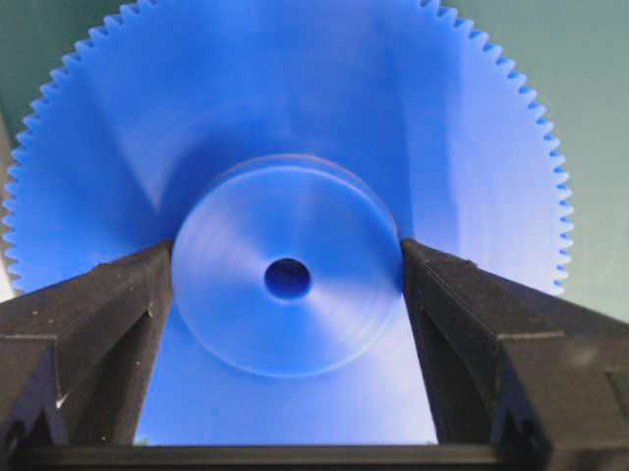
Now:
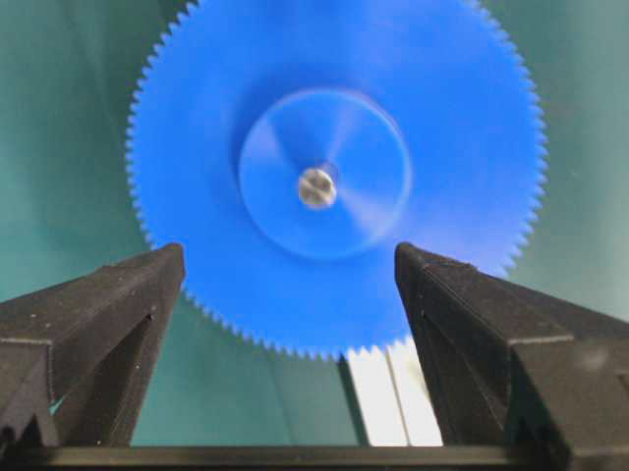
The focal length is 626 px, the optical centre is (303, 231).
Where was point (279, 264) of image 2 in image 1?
out of view
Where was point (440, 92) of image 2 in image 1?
out of view
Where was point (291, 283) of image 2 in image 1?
out of view
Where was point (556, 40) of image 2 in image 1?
out of view
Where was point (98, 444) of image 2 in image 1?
on the gripper
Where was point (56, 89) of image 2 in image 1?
out of view
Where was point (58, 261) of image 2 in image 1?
out of view
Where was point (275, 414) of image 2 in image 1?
out of view
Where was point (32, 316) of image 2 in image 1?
on the gripper
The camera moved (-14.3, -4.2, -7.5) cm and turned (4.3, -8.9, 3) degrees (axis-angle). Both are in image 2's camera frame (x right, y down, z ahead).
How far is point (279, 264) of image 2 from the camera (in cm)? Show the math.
Match in image 1: out of view, so can't triangulate
Estimated depth ≈ 24.4 cm
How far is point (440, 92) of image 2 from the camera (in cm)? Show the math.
Match in image 1: out of view, so can't triangulate
Estimated depth ≈ 21.5 cm
